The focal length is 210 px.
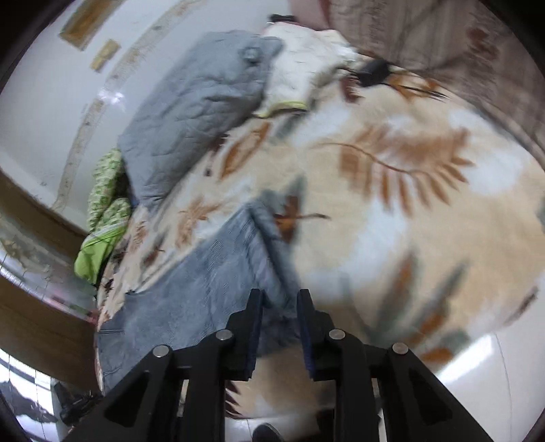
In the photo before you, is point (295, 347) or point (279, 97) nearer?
point (295, 347)

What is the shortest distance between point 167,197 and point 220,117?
301mm

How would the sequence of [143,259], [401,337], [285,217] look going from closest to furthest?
[401,337] < [285,217] < [143,259]

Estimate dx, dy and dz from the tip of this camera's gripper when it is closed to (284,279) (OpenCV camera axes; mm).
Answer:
(7, 1, 65)

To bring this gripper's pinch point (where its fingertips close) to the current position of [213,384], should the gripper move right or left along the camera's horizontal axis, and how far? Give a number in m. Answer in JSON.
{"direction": "left", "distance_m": 0.021}

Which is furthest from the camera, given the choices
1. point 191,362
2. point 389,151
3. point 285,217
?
point 285,217

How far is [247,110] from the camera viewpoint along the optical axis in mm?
454

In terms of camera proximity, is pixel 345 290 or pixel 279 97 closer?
pixel 345 290

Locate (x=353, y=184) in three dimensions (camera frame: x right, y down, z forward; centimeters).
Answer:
(7.9, -5.7, 20.0)

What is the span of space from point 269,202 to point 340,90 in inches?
10.27

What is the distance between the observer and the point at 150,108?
1.624 ft

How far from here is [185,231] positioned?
392 millimetres

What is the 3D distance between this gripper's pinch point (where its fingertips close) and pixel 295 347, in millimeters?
68

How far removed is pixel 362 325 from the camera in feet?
0.47

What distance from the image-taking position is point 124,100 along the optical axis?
2.066 feet

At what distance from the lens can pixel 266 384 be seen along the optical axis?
16.3 cm

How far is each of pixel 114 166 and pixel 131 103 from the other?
354 millimetres

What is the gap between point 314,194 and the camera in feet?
0.74

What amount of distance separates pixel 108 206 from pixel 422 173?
39.61 inches

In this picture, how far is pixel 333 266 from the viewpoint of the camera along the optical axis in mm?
178

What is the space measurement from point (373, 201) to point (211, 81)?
1.576ft

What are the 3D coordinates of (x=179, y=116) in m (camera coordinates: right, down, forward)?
(-0.257, -0.328, 0.444)

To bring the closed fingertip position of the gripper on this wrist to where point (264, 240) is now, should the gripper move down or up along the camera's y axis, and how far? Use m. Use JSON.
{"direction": "up", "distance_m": 0.036}

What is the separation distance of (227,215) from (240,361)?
0.879 ft

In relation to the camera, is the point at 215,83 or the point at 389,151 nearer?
the point at 389,151

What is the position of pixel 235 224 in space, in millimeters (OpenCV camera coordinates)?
(-48, -19, 248)

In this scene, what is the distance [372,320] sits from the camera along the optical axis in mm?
140
